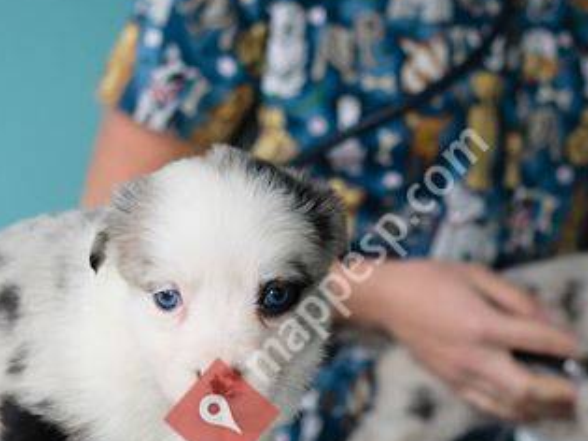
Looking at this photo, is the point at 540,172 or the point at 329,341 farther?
the point at 540,172

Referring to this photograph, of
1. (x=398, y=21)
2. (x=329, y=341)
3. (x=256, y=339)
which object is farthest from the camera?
(x=398, y=21)

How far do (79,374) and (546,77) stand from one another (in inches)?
32.1

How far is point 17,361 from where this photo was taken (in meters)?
0.80

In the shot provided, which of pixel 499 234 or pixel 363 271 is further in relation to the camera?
pixel 499 234

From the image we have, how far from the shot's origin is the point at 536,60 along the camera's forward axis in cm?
145

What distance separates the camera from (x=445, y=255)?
1423 mm

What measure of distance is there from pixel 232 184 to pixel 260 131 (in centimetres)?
62

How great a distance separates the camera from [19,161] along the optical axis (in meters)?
2.19

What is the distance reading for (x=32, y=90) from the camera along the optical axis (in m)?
2.24

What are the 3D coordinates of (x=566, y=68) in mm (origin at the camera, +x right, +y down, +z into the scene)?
(294, -164, 1464)

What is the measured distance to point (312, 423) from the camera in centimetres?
144

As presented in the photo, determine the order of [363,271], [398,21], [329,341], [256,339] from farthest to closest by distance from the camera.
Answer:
1. [398,21]
2. [363,271]
3. [329,341]
4. [256,339]

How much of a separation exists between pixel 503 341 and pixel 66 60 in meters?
1.22

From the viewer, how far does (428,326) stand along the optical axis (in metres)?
1.37

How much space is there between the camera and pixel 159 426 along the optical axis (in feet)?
2.56

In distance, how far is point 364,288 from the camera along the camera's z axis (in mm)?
1374

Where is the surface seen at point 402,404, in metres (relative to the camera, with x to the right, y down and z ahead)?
(0.12, 0.20, 1.50)

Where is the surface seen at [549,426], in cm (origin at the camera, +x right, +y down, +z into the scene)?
(30, 24, 156)

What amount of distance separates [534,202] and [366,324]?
9.2 inches

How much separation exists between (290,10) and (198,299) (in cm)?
64

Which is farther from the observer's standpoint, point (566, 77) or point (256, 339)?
point (566, 77)

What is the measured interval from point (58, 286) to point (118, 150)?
45cm
